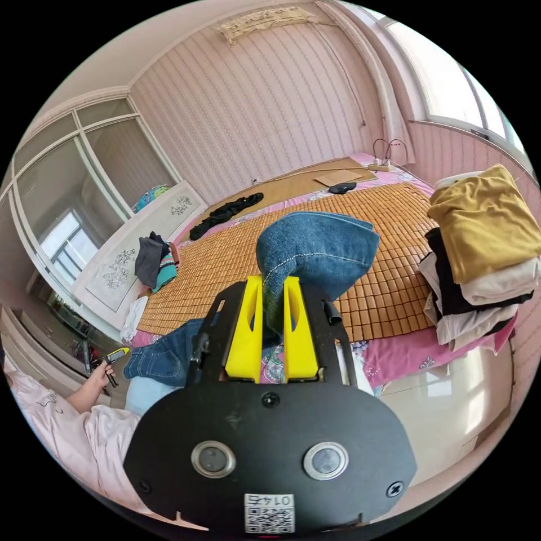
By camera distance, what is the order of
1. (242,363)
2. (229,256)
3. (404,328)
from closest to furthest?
1. (242,363)
2. (404,328)
3. (229,256)

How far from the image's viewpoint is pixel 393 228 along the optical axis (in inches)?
18.48

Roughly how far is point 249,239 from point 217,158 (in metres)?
1.512

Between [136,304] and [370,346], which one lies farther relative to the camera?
[136,304]

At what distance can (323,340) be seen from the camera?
0.070 m

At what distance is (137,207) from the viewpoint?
141.1 centimetres

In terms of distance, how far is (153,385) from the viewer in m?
0.372

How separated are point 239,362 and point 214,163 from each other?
219.7cm

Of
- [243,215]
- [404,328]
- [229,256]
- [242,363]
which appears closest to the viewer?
[242,363]

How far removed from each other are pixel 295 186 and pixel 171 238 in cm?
135.0

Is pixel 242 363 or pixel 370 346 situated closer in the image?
pixel 242 363

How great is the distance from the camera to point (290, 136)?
1295mm

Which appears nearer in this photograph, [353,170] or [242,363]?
[242,363]

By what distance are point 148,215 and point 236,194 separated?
105.3cm

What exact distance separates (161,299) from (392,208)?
4.363 feet

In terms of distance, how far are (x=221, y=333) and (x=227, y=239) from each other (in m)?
0.965

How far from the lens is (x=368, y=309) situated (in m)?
0.349

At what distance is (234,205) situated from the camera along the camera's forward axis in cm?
127.7

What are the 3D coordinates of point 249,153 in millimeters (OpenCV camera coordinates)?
(-255, -1408, 1485)

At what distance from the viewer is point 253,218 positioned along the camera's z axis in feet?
3.320

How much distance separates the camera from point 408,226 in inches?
17.49

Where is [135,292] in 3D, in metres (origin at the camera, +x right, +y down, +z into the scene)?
(-1.172, 0.129, 1.061)

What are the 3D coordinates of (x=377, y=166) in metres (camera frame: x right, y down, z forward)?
(0.759, -0.797, 0.828)
